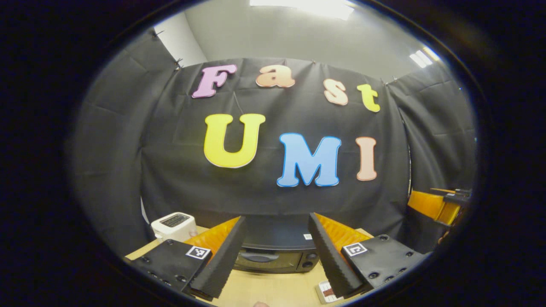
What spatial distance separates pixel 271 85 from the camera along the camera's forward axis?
0.75 meters

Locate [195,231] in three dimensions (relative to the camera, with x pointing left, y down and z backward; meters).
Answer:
(0.390, 0.417, -0.498)

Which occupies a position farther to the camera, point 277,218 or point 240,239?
point 277,218

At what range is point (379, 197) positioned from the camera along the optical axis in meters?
0.70

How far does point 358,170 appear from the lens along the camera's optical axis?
28.78 inches

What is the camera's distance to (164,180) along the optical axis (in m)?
0.64

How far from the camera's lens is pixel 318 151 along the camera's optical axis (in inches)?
28.75

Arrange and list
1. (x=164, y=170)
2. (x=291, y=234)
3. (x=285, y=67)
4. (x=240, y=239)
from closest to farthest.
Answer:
(x=240, y=239) < (x=291, y=234) < (x=164, y=170) < (x=285, y=67)

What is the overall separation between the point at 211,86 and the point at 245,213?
92.0 cm

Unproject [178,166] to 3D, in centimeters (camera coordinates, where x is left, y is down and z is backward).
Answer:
(56.5, 5.9, -66.1)

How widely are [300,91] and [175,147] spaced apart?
2.822 feet

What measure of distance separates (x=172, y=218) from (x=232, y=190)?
0.38 meters

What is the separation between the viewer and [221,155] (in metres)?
0.69

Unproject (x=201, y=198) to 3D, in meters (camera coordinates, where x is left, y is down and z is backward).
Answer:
(0.405, 0.265, -0.656)

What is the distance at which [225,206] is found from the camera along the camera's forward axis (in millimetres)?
661

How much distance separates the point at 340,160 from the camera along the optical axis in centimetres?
73.1

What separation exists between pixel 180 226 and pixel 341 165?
89.7 cm

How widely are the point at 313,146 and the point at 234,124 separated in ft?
1.51

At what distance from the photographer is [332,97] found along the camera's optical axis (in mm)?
752

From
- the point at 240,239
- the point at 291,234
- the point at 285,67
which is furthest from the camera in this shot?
the point at 285,67

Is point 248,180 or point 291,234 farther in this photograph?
point 248,180

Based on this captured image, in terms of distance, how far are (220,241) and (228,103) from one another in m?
0.81
